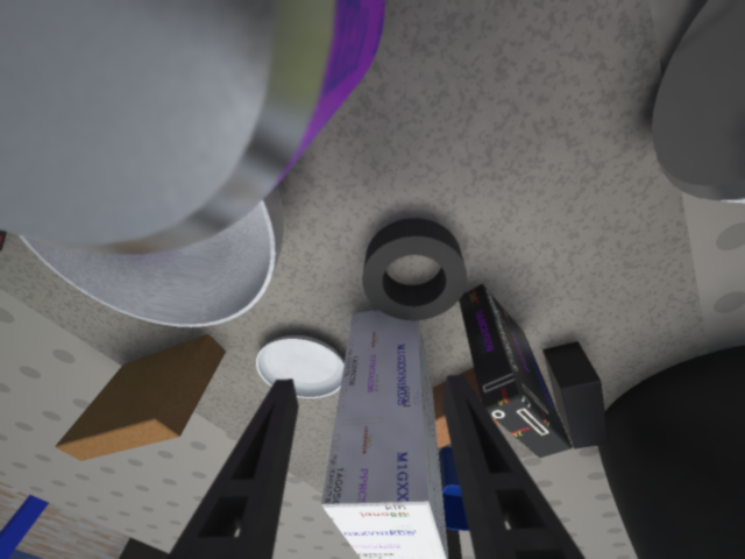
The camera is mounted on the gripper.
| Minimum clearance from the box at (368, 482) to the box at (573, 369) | 3in |
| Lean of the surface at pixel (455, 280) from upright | 90 deg |
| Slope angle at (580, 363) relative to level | 90 deg |
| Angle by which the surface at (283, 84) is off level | 45 deg |
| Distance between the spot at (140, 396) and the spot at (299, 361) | 4in |
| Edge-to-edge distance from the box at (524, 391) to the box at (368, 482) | 1in |
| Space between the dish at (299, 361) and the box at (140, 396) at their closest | 1in |
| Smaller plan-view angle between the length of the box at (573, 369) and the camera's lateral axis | 65 deg |
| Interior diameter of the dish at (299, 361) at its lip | 2in |
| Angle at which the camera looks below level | 54 deg |
